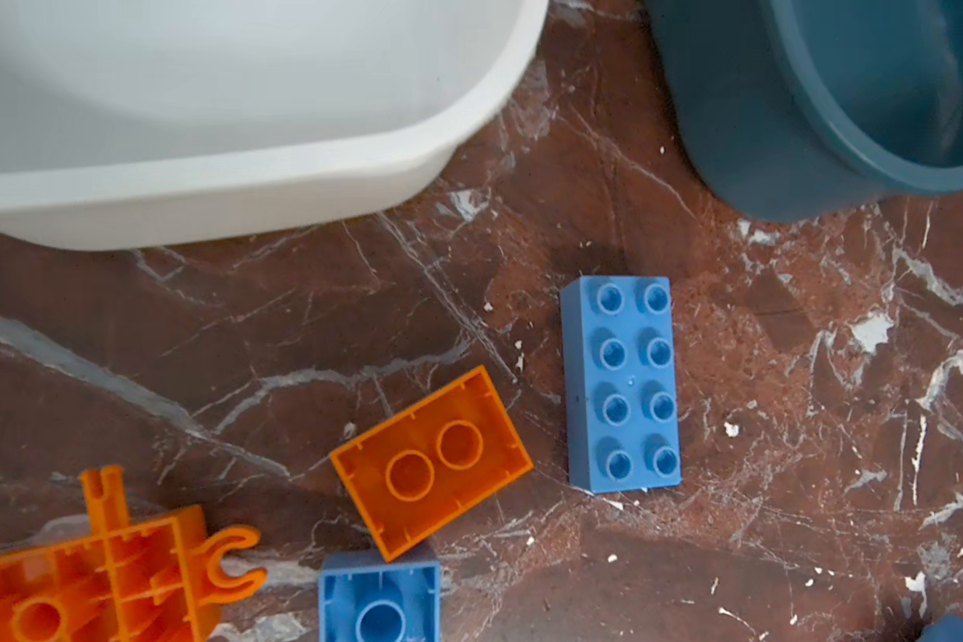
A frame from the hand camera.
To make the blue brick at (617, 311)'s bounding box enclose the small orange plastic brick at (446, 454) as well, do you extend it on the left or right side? left
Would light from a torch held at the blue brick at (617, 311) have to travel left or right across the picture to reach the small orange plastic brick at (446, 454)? left
